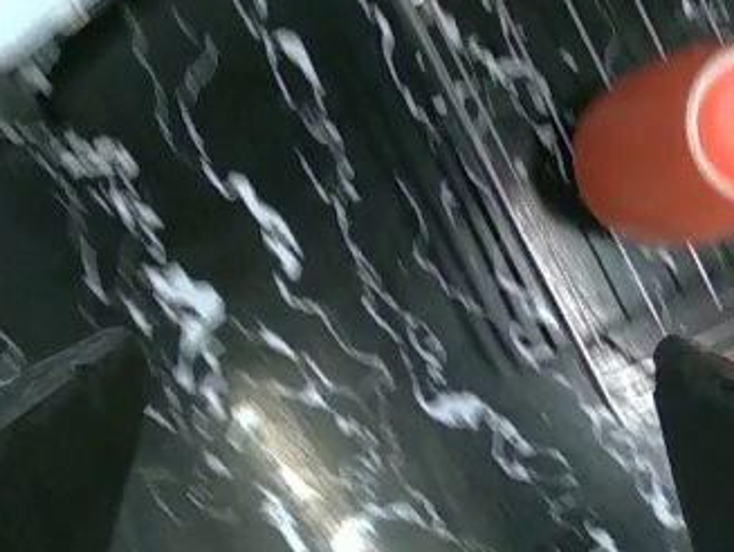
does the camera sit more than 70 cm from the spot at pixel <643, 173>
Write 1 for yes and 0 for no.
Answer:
0
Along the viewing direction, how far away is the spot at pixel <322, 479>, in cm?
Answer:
43.0 cm
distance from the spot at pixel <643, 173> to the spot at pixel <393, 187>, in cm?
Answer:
13.2 cm
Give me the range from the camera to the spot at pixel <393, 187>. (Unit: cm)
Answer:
42.7 cm
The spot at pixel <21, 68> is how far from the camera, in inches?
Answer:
16.2 in
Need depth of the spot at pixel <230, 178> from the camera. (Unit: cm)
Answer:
42.6 cm
